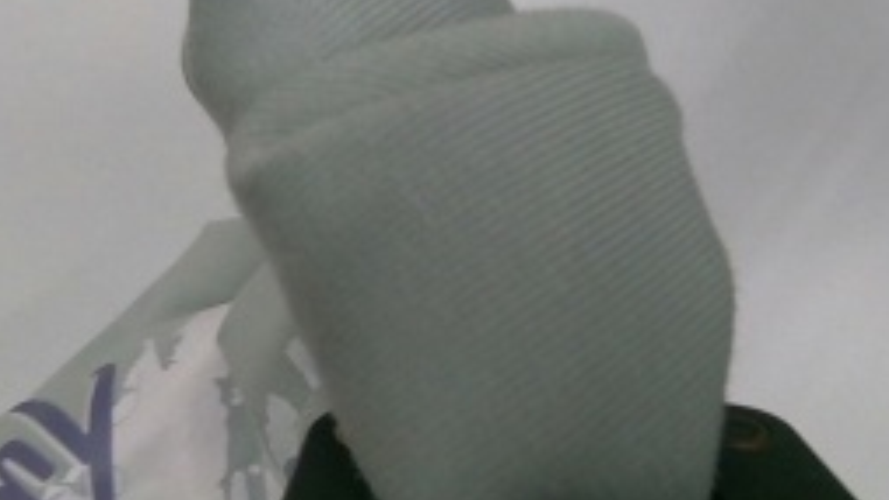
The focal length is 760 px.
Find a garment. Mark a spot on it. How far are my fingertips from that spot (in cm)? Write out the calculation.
Where the fingertips would meet: pixel (495, 320), depth ≈ 11.4 cm
Garment: pixel (463, 187), depth ≈ 6.2 cm
Ahead = object depth − fingertip depth = 6.2 − 11.4 = -5.2 cm
Right of the fingertips ≈ -0.7 cm
Down from the fingertips ≈ -1.4 cm
Total distance = √(ahead² + right² + down²) = √((-5.2)² + (-0.7)² + (-1.4)²) = 5.4 cm
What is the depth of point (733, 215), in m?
0.27
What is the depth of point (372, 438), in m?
0.07
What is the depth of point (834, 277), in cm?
27.6
